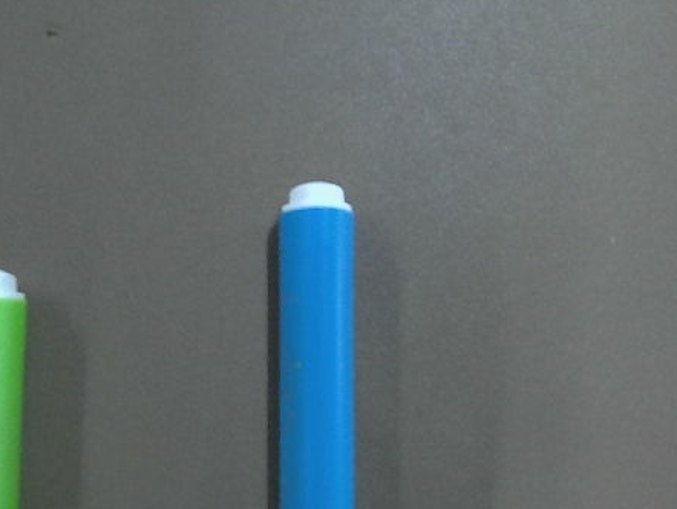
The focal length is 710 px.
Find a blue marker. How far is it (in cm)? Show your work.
Location: (316, 215)
Endpoints: (281, 423), (353, 423)
Apparent size = 353 - 281 = 72 px
True size ≈ 1.5 cm
Depth = focal length × true size / apparent size = 710 × 1.5 / 72 = 14.8 cm
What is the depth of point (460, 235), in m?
0.16
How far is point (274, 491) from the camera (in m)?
0.15
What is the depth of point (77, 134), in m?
0.16
